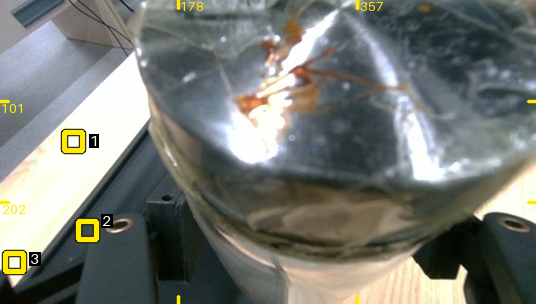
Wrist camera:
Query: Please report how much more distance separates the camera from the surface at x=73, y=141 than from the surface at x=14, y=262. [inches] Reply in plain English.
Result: 3.1 in farther.
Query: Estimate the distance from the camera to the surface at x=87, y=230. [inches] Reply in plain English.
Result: Estimated at 9.3 in.
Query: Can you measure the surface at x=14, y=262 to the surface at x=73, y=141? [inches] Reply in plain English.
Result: About 5.2 in, straight-line.
